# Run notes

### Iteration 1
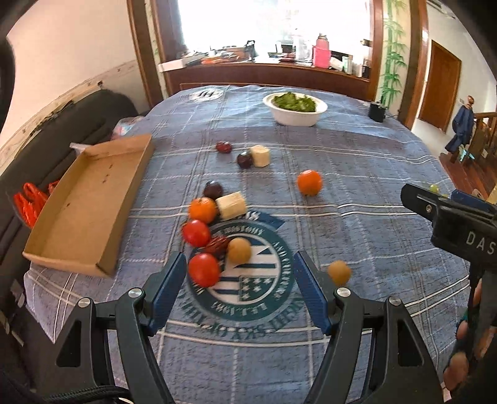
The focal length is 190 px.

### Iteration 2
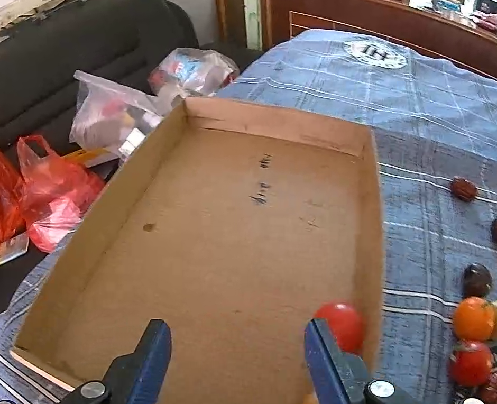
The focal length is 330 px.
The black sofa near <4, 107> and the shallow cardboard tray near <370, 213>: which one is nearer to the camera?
the shallow cardboard tray
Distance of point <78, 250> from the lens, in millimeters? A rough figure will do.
~212 mm
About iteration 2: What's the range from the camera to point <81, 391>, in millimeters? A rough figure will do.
~66 mm
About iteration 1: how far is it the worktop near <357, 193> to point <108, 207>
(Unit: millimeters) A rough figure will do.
~403 mm
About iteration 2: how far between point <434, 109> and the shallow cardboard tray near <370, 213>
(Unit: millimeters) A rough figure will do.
~292 mm
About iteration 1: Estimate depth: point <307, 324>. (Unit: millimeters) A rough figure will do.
~150 mm
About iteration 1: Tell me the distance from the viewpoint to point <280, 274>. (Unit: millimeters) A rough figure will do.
~191 mm
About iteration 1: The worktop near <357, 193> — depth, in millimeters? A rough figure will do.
~259 mm
